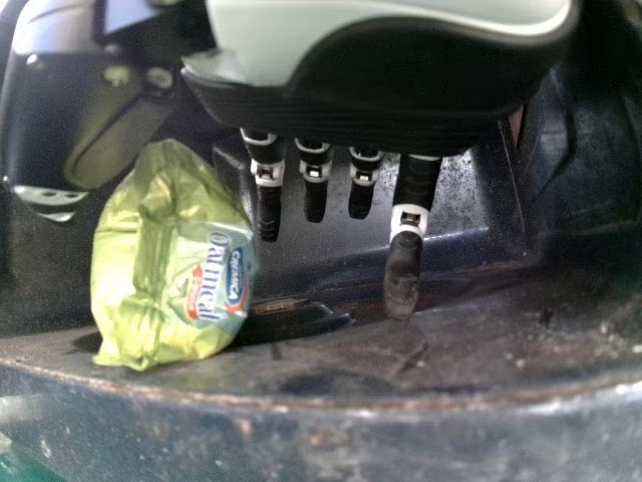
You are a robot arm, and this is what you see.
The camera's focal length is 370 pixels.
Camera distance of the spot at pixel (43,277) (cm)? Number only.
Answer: 22.6
